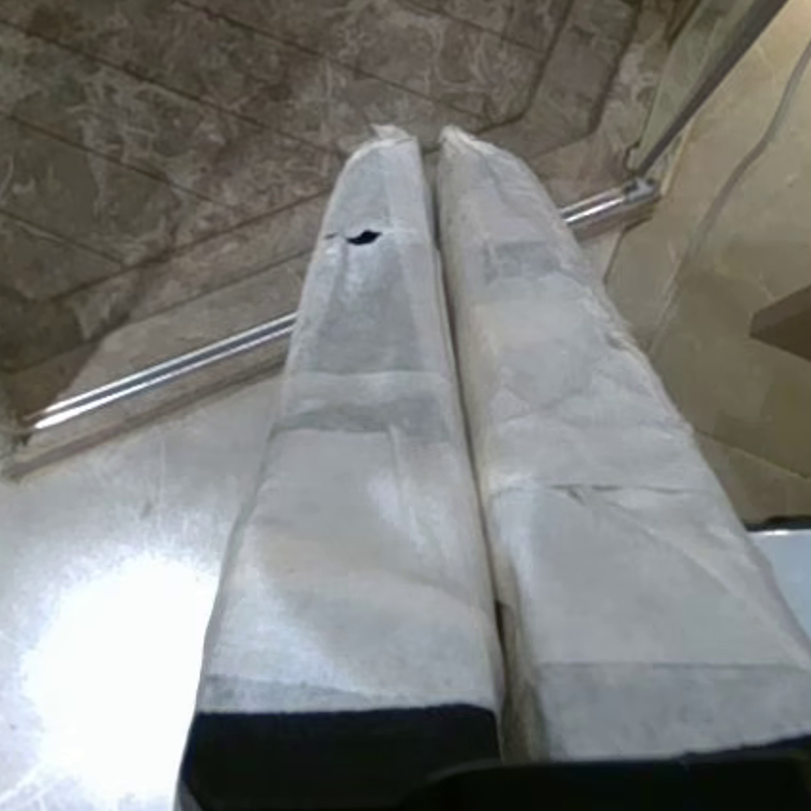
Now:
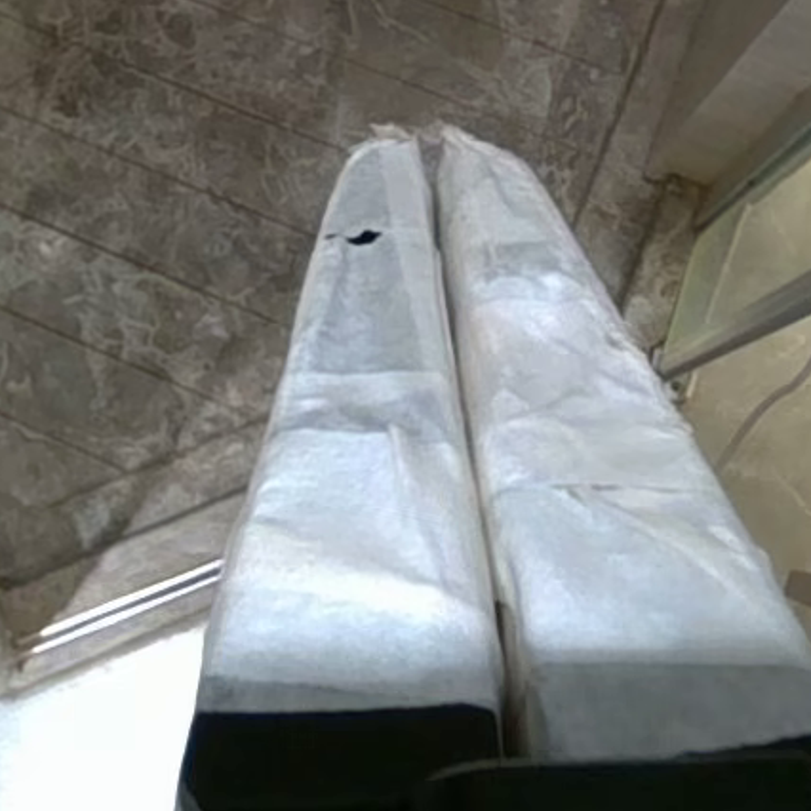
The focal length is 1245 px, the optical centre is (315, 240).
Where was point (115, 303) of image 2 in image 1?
[116, 112]
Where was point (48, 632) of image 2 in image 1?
[52, 409]
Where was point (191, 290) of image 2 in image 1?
[188, 99]
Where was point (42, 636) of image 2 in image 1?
[46, 413]
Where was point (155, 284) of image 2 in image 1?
[154, 94]
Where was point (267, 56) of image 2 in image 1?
out of view
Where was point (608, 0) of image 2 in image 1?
out of view
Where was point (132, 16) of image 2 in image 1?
out of view
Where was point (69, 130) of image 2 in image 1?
out of view
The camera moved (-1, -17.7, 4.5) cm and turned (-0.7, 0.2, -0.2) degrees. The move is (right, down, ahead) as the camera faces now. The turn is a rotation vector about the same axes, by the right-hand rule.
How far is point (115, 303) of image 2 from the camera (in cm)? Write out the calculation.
In image 1: (116, 112)
Lens distortion: small
With the camera's turn undone = (116, 112) rotated by (0.7, -0.2, 0.2) degrees = (112, 96)
Parallax in y = 96 - 303 = -207 px
Pixels from centre = 96 - 240 = -144 px
Depth = (focal length * move down - pixels from centre * move ahead) / parallax = (1245 * (-17.7) - (-144) * 4.5) / (-207) = (-22036.5 - (-648)) / (-207) = -21388.5 / (-207) = 103.3 cm
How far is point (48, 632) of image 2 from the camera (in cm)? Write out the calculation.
In image 1: (52, 409)
Lens distortion: small
With the camera's turn undone = (52, 409) rotated by (0.7, -0.2, 0.2) degrees = (47, 393)
Parallax in y = 393 - 632 = -239 px
Pixels from centre = 393 - 240 = 153 px
Depth = (focal length * move down - pixels from centre * move ahead) / parallax = (1245 * (-17.7) - 153 * 4.5) / (-239) = (-22036.5 - 688.5) / (-239) = -22725 / (-239) = 95.1 cm
